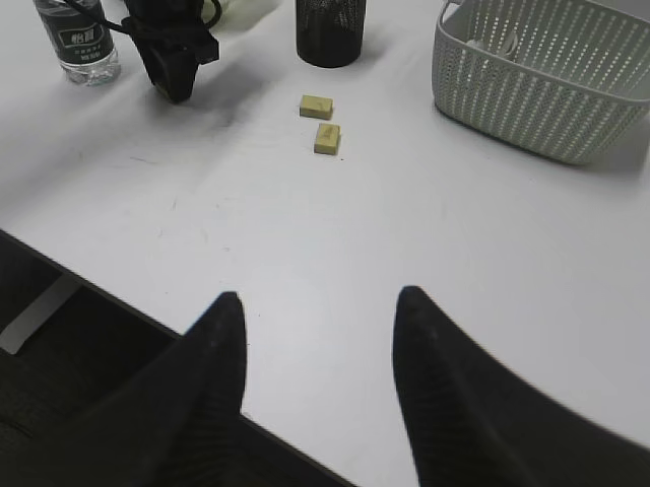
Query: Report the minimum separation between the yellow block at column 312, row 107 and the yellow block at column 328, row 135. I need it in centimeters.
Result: 2.3
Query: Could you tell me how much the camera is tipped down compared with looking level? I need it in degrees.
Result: 54
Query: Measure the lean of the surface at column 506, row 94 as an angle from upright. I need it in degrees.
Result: 4
